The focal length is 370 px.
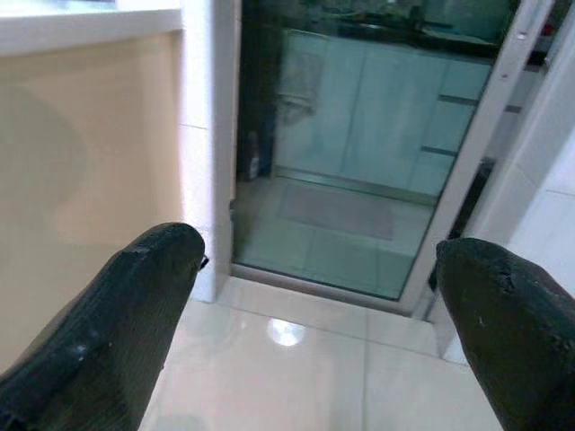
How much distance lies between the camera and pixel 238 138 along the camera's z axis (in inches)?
38.82

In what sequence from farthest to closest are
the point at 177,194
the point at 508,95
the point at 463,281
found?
1. the point at 177,194
2. the point at 508,95
3. the point at 463,281

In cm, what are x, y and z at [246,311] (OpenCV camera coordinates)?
(-12.4, 28.7, 104.1)

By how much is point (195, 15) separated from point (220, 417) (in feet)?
2.776

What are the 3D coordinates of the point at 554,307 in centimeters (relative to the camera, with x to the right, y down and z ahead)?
(4.7, 1.7, 6.4)

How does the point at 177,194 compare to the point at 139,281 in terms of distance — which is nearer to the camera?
the point at 139,281

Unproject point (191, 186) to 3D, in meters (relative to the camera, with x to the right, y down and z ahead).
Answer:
(-0.235, -0.060, 0.870)

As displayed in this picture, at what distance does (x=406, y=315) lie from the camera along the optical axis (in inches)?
41.95

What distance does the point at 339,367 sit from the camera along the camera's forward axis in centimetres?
92.0

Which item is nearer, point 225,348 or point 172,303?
point 172,303

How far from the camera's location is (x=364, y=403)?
0.855 metres

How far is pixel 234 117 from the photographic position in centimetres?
89.1

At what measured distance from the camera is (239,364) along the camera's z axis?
0.907 metres

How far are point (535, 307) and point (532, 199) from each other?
75.8 cm

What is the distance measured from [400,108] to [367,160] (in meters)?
0.147

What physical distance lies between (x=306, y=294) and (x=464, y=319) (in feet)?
3.447

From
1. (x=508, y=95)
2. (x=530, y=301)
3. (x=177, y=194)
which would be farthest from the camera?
(x=177, y=194)

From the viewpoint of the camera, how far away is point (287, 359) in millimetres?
927

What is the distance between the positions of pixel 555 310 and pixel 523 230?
30.29 inches

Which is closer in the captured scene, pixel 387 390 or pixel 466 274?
pixel 466 274

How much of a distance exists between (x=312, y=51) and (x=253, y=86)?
0.167 metres

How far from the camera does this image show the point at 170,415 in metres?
0.800

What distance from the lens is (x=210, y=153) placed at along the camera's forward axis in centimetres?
82.4
